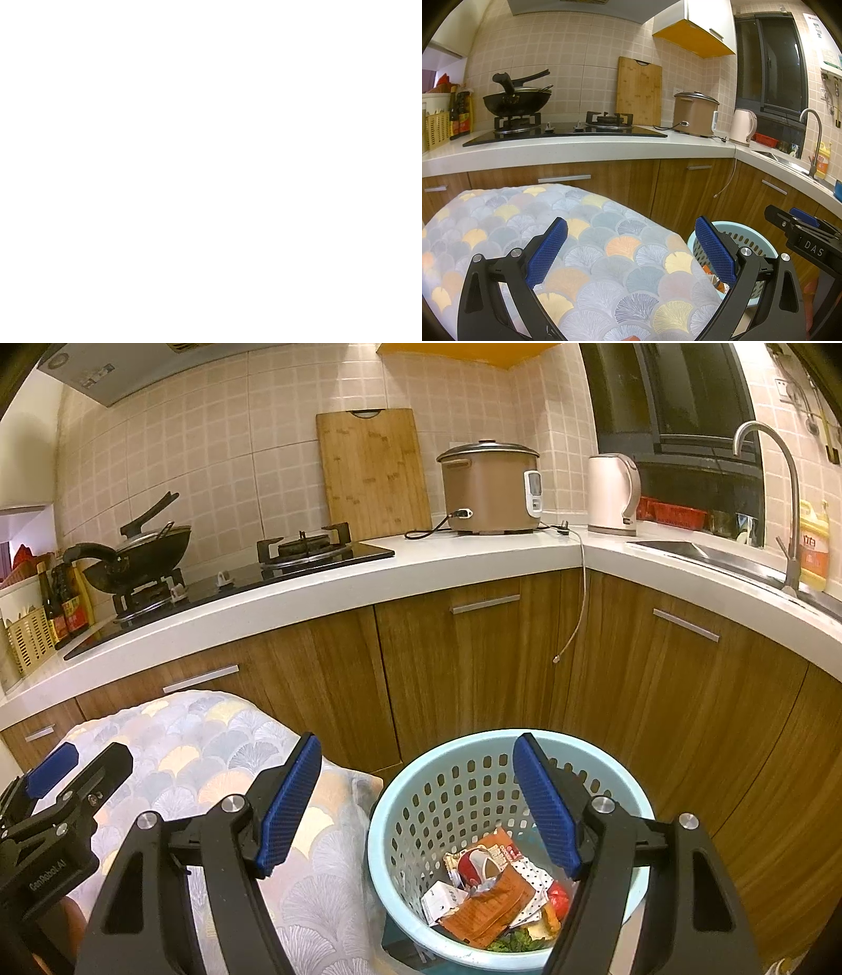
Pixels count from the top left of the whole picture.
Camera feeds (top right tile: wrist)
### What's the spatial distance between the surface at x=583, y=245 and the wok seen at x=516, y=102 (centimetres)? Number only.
50.5

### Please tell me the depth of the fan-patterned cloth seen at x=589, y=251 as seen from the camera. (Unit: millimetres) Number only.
215

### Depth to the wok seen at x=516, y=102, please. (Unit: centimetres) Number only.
40.2

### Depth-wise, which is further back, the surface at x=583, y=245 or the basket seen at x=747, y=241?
basket seen at x=747, y=241

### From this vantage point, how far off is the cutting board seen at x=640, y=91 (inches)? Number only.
36.3

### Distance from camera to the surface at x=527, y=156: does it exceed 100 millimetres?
yep

